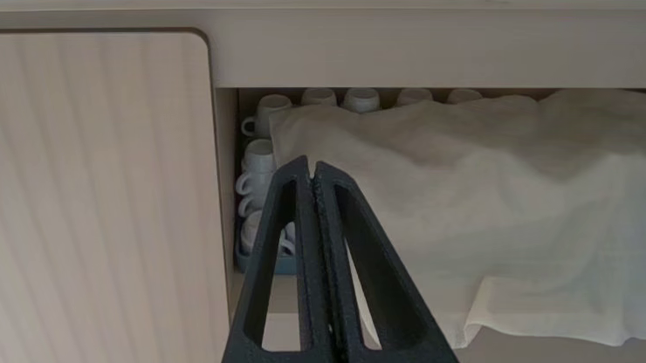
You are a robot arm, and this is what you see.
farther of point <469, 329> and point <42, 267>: point <469, 329>
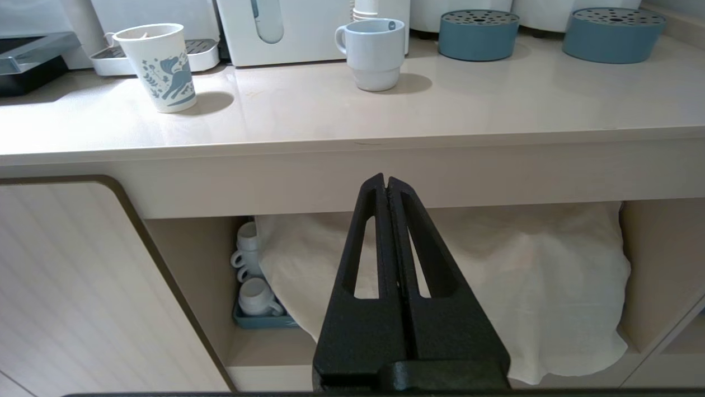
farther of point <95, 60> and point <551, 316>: point <551, 316>
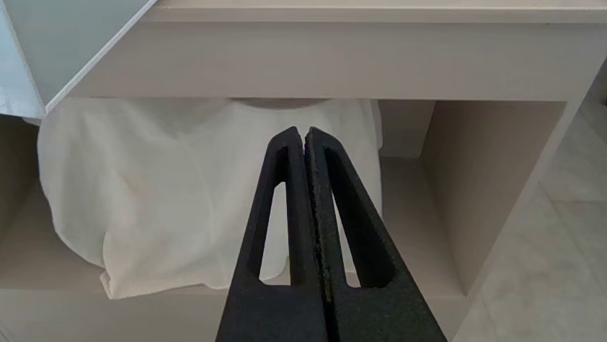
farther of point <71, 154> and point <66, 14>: point <71, 154>
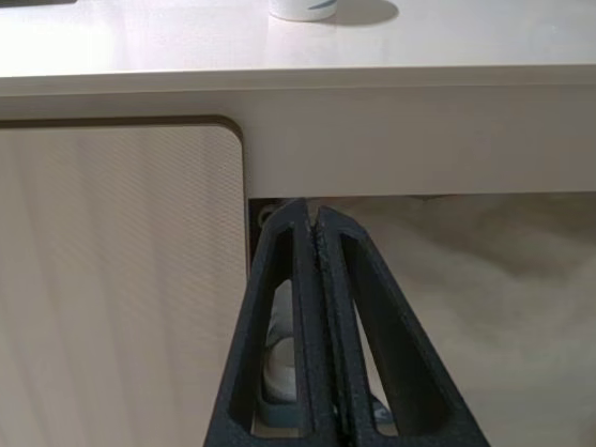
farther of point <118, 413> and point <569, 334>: point <569, 334>
